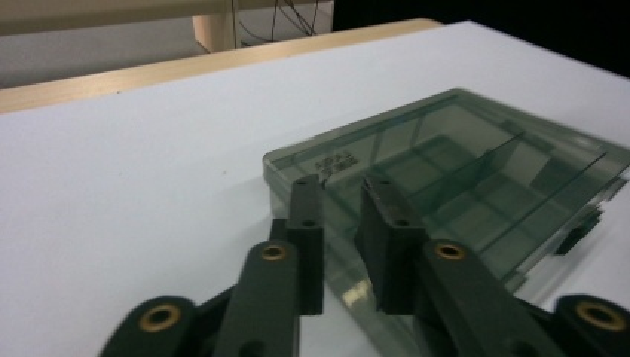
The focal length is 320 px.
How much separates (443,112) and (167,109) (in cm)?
25.6

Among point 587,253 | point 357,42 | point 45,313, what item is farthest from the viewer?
point 357,42

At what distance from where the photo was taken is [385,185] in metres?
0.100

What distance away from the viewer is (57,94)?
13.27 inches

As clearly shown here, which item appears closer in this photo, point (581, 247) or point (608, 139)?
point (581, 247)

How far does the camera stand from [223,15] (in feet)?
5.071

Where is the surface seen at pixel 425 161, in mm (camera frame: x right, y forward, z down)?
(97, 278, -14)

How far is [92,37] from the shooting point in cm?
190.0

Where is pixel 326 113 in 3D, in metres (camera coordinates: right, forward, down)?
(0.013, 0.325, -0.064)

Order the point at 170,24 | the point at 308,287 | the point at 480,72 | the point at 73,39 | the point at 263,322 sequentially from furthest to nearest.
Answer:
the point at 170,24 > the point at 73,39 > the point at 480,72 > the point at 308,287 > the point at 263,322

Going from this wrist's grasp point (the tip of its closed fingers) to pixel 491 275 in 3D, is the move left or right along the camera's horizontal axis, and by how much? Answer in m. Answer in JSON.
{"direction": "right", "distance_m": 0.024}

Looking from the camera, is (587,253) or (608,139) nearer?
(587,253)

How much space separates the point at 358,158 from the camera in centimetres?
25.2

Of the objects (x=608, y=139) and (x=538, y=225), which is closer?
(x=538, y=225)

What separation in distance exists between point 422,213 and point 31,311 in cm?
23.0

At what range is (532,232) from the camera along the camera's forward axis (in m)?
0.229

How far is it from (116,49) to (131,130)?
193.6cm

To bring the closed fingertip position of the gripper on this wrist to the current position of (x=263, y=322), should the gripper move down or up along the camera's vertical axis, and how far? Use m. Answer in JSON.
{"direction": "down", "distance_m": 0.017}

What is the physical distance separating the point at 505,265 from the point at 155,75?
1.347 ft

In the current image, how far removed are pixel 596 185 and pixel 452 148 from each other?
0.349 feet

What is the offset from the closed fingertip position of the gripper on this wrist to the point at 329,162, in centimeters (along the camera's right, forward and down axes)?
(0.1, 11.9, -1.7)

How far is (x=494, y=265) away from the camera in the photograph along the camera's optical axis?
0.676ft

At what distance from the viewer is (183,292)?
175mm

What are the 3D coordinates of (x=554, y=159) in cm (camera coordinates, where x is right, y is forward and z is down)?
(18.1, 23.9, -1.3)

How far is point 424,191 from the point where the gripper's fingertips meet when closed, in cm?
10.8

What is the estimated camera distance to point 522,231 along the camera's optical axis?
22.9cm

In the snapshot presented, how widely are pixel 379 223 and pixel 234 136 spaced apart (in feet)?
0.730
